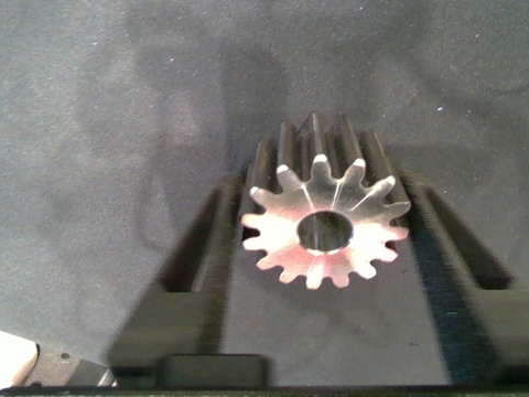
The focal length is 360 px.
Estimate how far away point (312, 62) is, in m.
0.106
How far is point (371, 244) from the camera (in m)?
0.103
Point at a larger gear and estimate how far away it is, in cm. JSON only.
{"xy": [321, 189], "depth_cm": 9.2}
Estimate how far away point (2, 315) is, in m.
0.179
